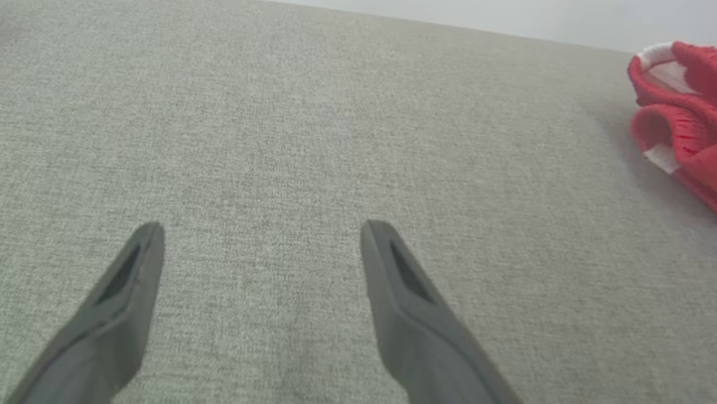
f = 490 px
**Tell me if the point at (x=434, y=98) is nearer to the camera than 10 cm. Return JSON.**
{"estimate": false}

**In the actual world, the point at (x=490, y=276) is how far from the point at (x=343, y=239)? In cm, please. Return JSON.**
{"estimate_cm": 6.2}

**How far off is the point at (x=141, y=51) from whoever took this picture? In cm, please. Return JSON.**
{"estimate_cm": 28.0}

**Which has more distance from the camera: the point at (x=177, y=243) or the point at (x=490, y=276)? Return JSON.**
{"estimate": "point at (x=490, y=276)"}

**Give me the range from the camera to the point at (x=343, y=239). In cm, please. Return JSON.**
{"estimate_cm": 20.5}

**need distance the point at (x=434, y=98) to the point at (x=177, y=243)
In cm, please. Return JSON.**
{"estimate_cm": 19.0}

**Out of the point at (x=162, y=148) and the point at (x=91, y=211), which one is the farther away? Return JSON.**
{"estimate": "point at (x=162, y=148)"}

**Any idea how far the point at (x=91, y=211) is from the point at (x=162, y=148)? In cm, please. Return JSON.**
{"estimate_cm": 4.9}

